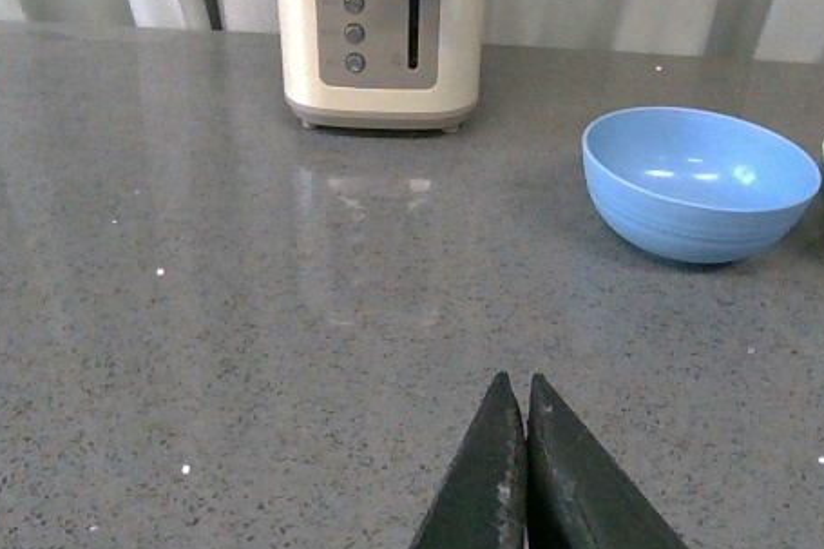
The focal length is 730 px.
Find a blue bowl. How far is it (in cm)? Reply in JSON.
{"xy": [701, 187], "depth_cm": 46.7}
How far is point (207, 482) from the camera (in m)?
0.278
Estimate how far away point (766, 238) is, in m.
0.386
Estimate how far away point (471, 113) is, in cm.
56.0
